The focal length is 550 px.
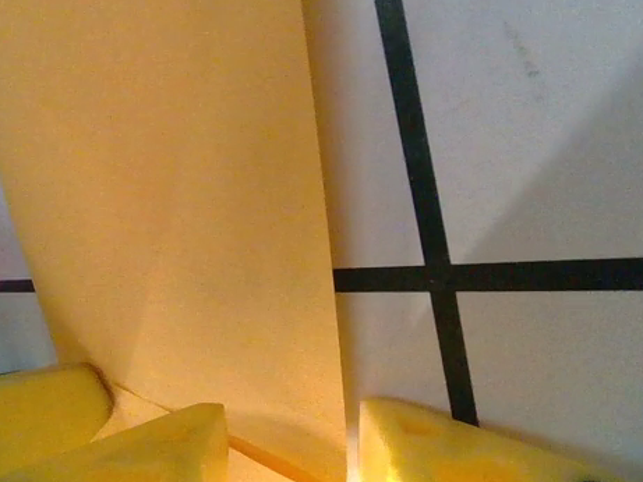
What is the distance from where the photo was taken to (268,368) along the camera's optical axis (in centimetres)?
10.0

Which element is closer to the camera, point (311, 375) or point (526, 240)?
point (526, 240)

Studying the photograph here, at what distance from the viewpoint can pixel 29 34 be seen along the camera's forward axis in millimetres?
112

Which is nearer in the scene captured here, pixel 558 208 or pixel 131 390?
pixel 558 208

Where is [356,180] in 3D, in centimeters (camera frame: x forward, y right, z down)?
(8.3, 0.5, -0.9)

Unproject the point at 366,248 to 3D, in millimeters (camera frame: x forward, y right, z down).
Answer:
(86, 7, 1)

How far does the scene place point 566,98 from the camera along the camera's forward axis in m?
0.065

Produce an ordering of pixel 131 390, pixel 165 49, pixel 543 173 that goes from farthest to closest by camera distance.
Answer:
pixel 131 390 > pixel 165 49 > pixel 543 173

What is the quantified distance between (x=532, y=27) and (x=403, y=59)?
0.016m

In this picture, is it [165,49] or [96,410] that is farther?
[96,410]

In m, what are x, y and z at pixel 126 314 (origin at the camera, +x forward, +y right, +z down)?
(0.121, -0.044, 0.016)

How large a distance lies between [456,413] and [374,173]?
0.038 meters

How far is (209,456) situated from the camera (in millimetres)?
79

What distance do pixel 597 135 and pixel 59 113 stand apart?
0.335ft

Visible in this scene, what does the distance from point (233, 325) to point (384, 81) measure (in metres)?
0.052

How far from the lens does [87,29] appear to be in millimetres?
101

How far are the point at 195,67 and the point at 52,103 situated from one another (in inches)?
1.81

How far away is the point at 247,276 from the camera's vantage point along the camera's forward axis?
0.096m

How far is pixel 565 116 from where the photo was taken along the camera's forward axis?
0.215 feet

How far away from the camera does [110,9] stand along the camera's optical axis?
0.096 m

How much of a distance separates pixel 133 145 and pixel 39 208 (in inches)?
1.75

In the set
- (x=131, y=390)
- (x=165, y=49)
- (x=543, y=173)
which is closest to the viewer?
(x=543, y=173)

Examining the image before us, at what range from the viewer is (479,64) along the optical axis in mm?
69
